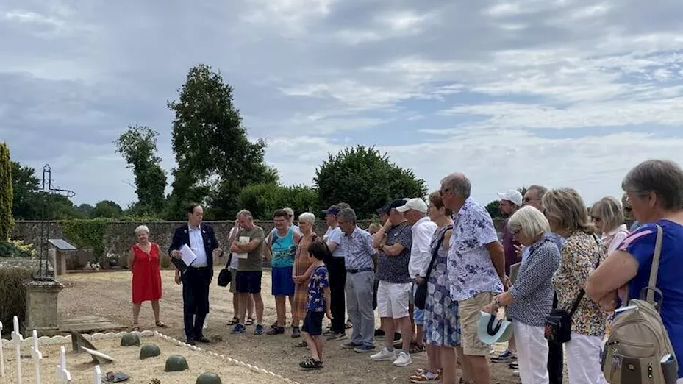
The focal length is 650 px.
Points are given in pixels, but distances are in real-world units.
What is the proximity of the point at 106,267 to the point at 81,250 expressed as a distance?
1.11m

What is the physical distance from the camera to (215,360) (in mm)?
6911

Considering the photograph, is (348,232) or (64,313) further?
(64,313)

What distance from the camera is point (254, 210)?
33.4m

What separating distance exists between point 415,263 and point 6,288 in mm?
5829

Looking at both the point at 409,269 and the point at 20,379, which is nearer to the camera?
the point at 20,379

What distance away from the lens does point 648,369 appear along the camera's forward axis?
263cm

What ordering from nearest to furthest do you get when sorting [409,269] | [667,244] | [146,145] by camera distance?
1. [667,244]
2. [409,269]
3. [146,145]

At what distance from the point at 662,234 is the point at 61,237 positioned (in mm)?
21727

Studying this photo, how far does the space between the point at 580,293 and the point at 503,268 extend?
46.7 inches

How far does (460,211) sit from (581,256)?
1.26 m

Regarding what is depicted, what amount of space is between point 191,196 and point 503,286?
33228 millimetres

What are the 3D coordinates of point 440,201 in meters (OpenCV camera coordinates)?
(0.85, 0.08, 5.70)

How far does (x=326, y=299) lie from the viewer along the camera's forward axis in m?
7.48

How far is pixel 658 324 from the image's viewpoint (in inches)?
104

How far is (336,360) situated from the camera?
7.39 meters

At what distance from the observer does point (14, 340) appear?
5982 mm

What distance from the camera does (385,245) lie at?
748cm

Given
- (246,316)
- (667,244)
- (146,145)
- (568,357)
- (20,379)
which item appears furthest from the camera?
(146,145)

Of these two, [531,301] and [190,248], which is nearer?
[531,301]

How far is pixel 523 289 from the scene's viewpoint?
14.5ft

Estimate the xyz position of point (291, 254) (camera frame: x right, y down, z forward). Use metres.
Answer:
(-0.71, 0.88, 9.17)

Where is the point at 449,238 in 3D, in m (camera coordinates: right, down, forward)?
(0.95, 0.41, 5.80)
